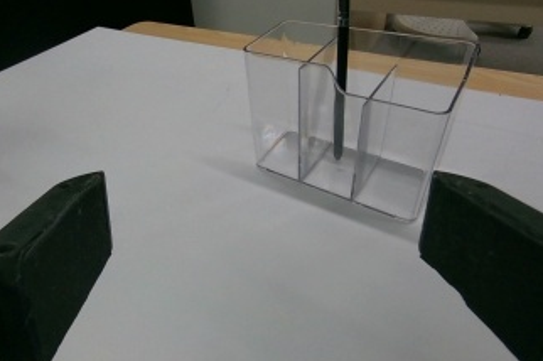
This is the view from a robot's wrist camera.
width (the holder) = 12.5cm
